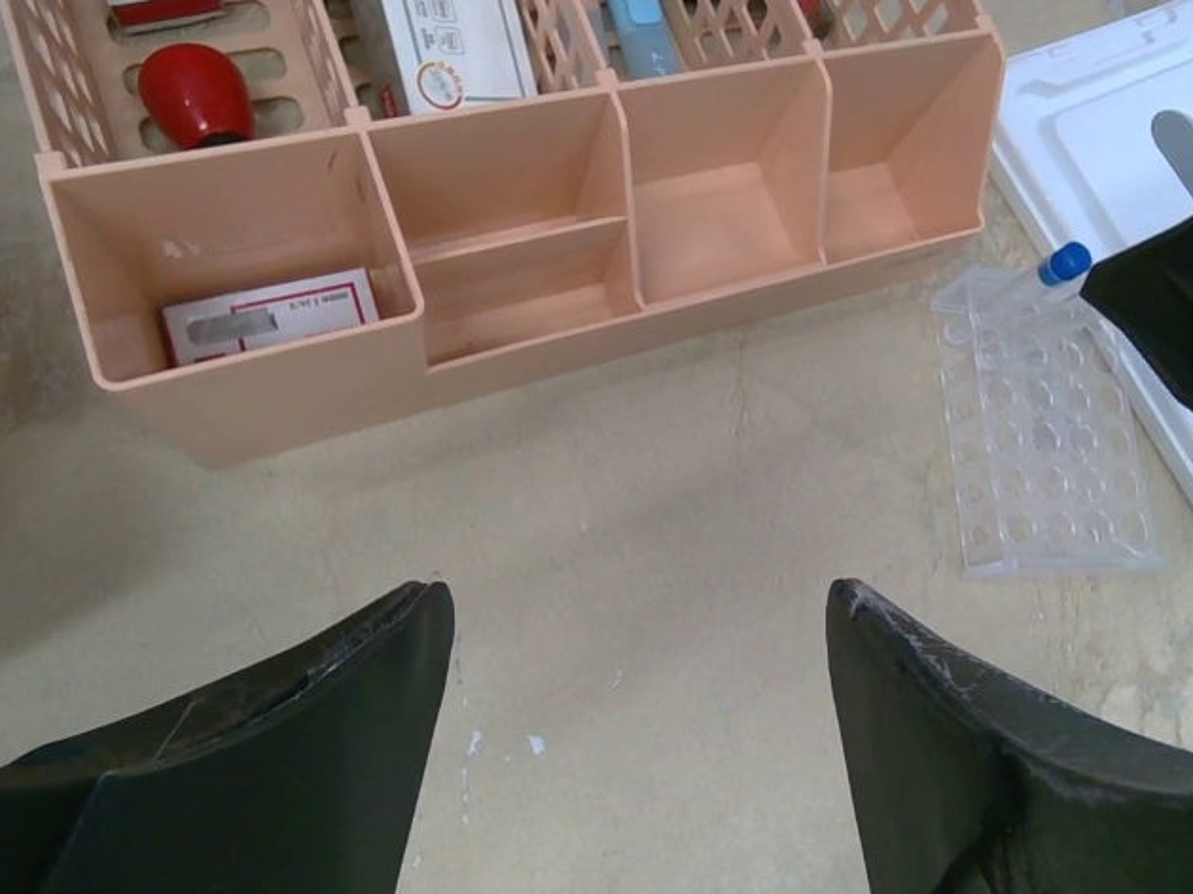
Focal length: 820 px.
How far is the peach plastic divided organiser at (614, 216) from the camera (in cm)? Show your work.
True span: about 32.3 cm
Opposite edges: (55, 232), (976, 232)
Span in the image = 976 - 55 = 921 px
Distance from the camera = focal length * true span / span in the image = 820 * 32.3 / 921 = 28.8 cm
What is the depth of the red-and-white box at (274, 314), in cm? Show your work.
True span: about 6.9 cm
Opposite edges: (168, 337), (371, 294)
Span in the image = sqrt((371 - 168)^2 + (337 - 294)^2) = 208 px
Distance from the camera = focal length * true span / span in the image = 820 * 6.9 / 208 = 27.2 cm
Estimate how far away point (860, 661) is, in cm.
12.2
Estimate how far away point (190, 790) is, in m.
0.068
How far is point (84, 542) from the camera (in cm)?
27.1
